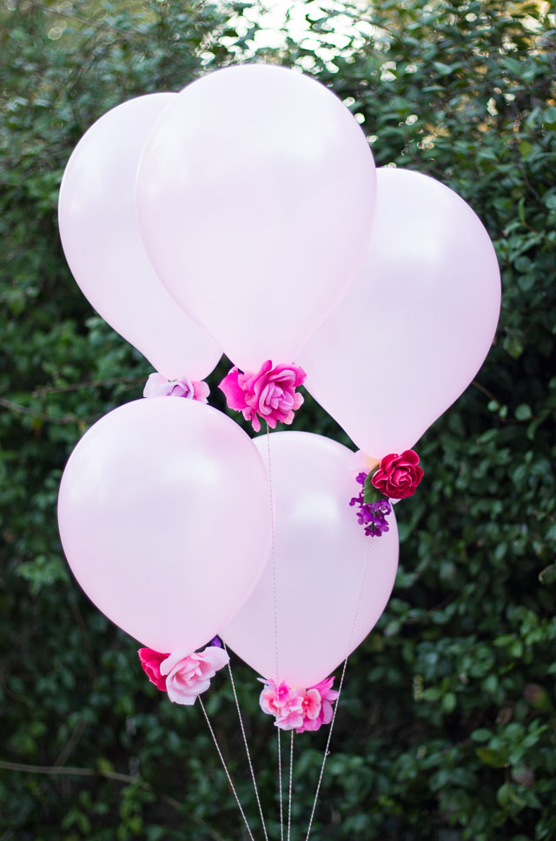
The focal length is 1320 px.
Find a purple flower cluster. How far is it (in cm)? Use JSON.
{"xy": [371, 512], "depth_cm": 168.0}
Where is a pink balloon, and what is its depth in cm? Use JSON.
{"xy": [257, 208], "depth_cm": 147.0}
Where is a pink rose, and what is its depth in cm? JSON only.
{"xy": [265, 393], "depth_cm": 152.1}
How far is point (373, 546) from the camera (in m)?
1.717
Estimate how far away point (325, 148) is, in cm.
149.0
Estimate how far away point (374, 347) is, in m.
1.594
